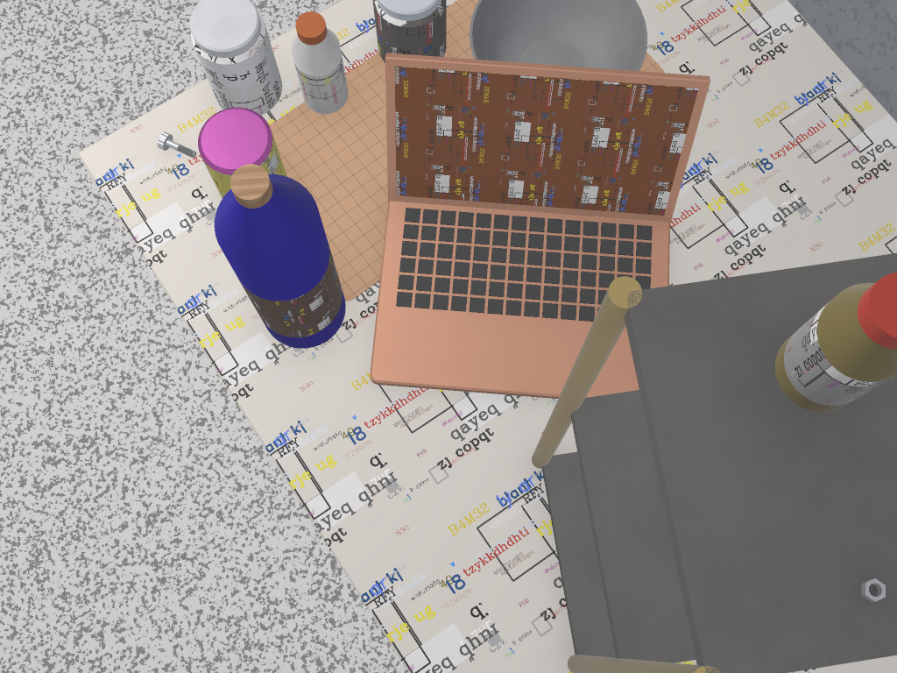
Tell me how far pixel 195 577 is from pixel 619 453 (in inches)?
41.84

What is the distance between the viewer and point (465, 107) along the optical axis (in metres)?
1.003

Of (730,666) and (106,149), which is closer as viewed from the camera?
(730,666)

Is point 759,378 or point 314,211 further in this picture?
point 314,211

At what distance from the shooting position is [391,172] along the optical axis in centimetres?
107.8

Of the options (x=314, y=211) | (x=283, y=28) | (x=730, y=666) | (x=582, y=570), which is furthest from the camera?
(x=283, y=28)

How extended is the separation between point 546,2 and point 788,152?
1.041ft

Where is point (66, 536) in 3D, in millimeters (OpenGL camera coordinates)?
(-615, -322, -1666)

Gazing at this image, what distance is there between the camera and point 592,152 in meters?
1.036

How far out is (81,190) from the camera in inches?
72.37

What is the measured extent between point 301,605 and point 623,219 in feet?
2.859

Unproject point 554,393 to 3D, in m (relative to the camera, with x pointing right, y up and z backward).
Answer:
(0.108, -0.057, -1.051)

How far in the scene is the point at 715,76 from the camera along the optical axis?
3.832ft

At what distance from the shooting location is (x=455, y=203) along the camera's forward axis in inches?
43.55

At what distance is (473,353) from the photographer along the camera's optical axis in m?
1.062

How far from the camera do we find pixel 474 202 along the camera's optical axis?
1.103 meters

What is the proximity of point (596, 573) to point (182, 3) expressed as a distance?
4.685ft
